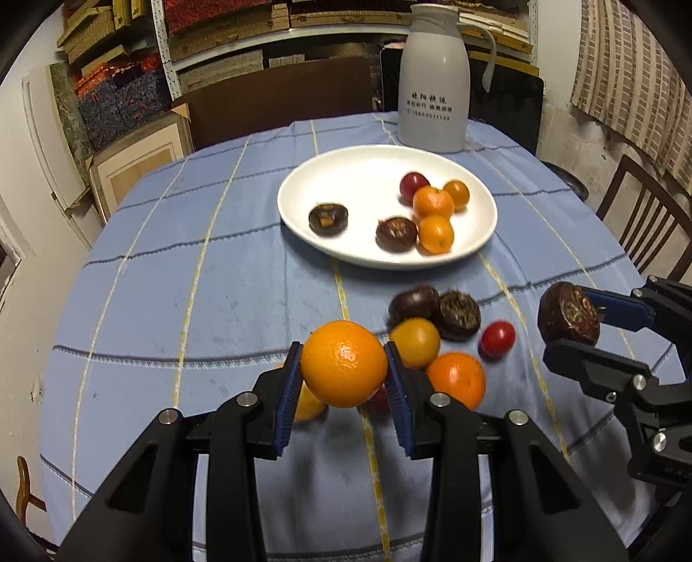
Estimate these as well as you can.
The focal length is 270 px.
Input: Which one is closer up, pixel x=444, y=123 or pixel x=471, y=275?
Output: Looks like pixel x=471, y=275.
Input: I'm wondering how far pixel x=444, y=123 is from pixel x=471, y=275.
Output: About 313 mm apart.
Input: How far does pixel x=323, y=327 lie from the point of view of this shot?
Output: Depth: 109 mm.
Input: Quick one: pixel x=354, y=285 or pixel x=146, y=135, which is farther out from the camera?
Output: Pixel x=146, y=135, it's more distant.
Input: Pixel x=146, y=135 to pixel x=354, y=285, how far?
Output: approx 1262 mm
